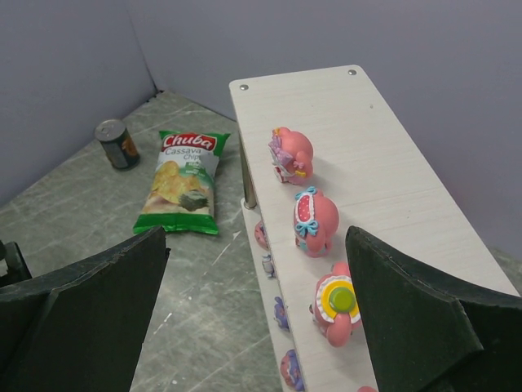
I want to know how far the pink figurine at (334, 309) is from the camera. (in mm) 213 millimeters
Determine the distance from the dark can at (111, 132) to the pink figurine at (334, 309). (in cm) 69.9 centimeters
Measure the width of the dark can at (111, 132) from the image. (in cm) 6.5 centimeters
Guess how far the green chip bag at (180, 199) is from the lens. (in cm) 67.1 centimeters
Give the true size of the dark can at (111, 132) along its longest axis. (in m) 0.124 meters
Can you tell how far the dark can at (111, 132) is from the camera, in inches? 29.1 inches
